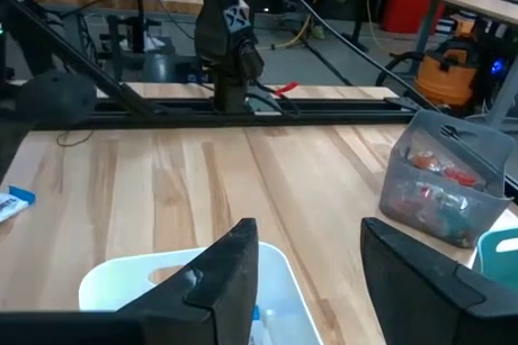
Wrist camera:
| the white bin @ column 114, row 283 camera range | 248 millimeters |
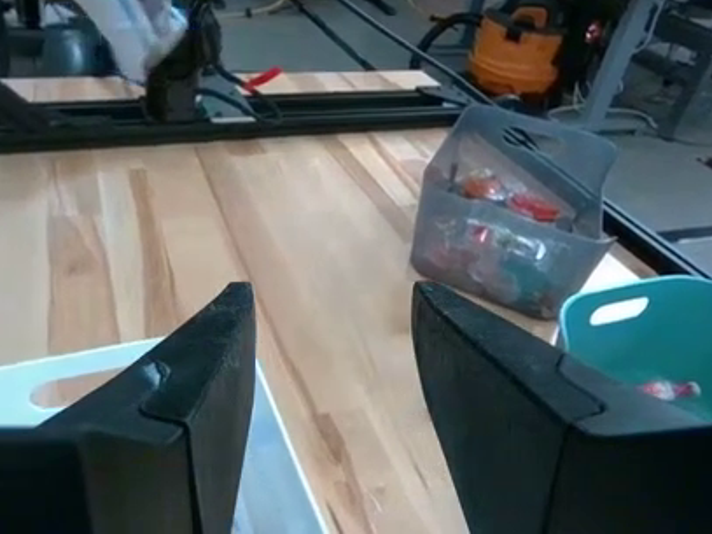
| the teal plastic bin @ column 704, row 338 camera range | 356 millimeters |
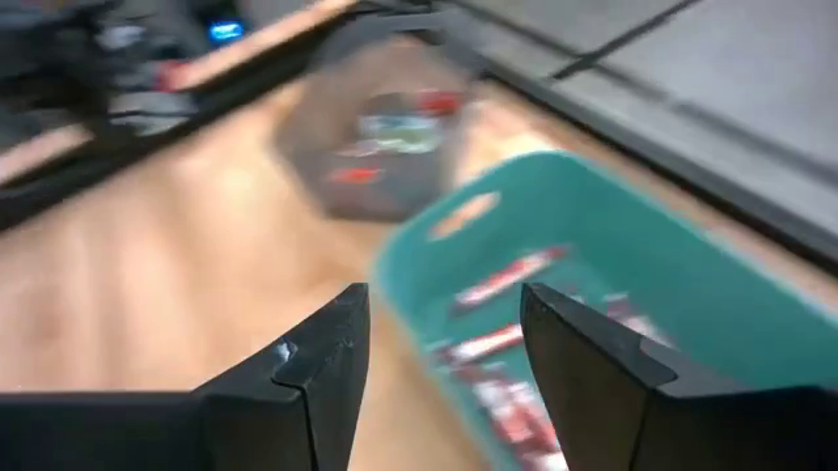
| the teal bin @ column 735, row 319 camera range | 207 millimeters |
